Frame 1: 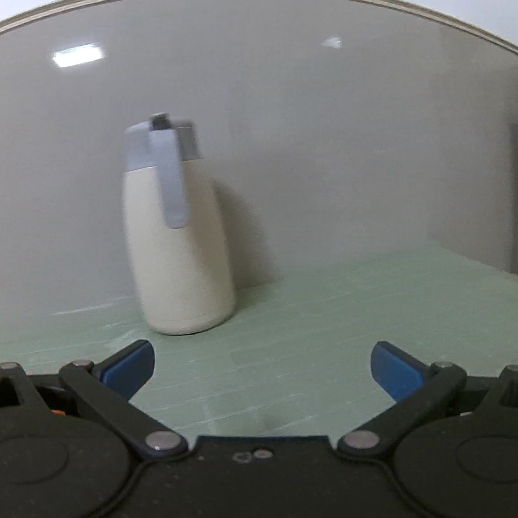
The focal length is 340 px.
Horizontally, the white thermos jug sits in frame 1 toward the left.
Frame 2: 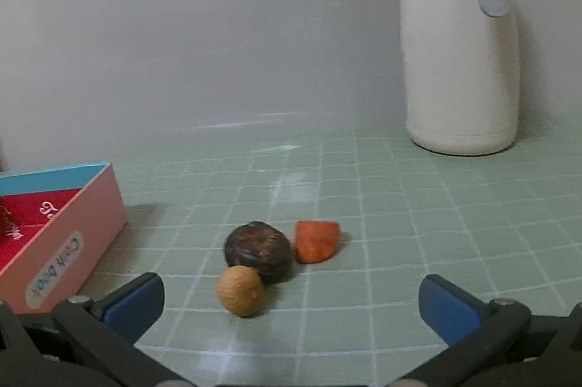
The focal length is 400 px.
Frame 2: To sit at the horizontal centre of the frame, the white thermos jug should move left.
